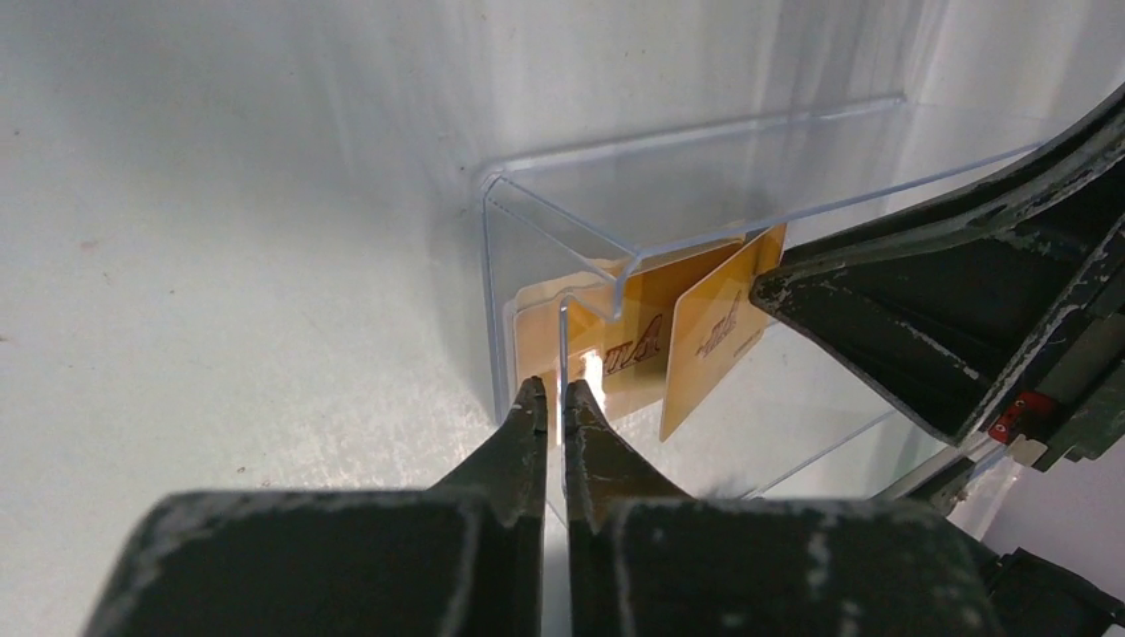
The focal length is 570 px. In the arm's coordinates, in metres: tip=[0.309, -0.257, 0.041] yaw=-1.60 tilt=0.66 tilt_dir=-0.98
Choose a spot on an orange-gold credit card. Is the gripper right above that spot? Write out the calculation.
Orange-gold credit card: pixel (717, 324)
Spot straight below the gripper: (528, 361)
Error right in the picture ≈ 0.065 m
Error up in the picture ≈ -0.003 m
Picture right, in the arm's axes = (cos(yaw), sin(yaw)) = (cos(-1.60), sin(-1.60)) = (-0.029, -1.000)
Picture up, in the arm's axes = (-sin(yaw), cos(yaw)) = (1.000, -0.029)
Move = error right · picture right + error up · picture up = 0.065 · (-0.029, -1.000) + (-0.003) · (1.000, -0.029) = (-0.005, -0.065) m
New position = tip + move = (0.309, -0.257) + (-0.005, -0.065) = (0.304, -0.322) m
Distance to move = √((-0.005)² + (-0.065)²) = 0.065 m
Lined up (within 0.02 m)? 0.065 ≥ 0.02, so no
